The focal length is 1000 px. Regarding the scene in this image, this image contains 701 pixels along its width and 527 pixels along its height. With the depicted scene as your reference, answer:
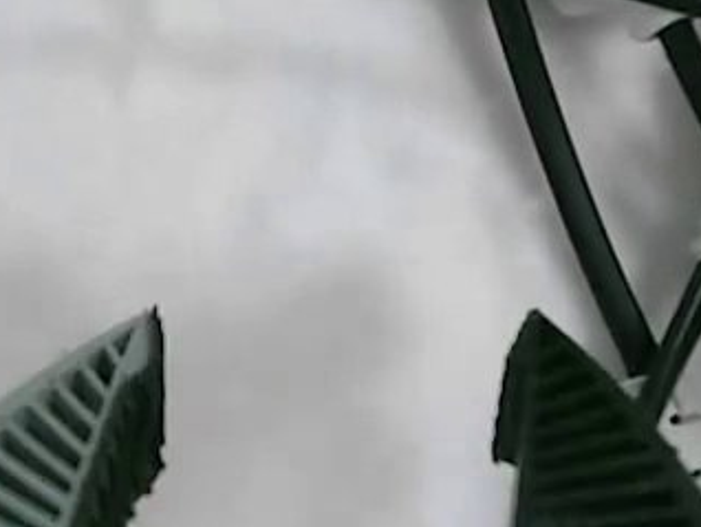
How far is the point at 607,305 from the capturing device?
13.7 cm

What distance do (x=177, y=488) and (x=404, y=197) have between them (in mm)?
49

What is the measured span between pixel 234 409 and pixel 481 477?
33 mm

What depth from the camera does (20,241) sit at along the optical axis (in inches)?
5.26

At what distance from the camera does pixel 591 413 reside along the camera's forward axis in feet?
0.37

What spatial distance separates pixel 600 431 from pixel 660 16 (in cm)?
5.4

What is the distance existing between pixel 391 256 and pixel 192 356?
1.18 inches

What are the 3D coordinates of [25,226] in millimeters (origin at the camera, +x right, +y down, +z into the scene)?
(-44, -5, 134)

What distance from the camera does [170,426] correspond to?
0.14 meters

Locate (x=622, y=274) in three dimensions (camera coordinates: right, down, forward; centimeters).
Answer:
(3.5, 0.1, 13.7)

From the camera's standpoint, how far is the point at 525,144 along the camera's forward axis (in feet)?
0.46

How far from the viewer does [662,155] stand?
0.14m

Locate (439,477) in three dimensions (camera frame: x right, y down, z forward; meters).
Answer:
(0.011, 0.028, 0.138)

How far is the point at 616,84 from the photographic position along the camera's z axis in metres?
0.14

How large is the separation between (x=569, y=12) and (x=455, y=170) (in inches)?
1.04

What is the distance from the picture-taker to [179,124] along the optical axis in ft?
0.45

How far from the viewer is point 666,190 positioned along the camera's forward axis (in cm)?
14.2

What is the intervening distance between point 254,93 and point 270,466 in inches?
1.97
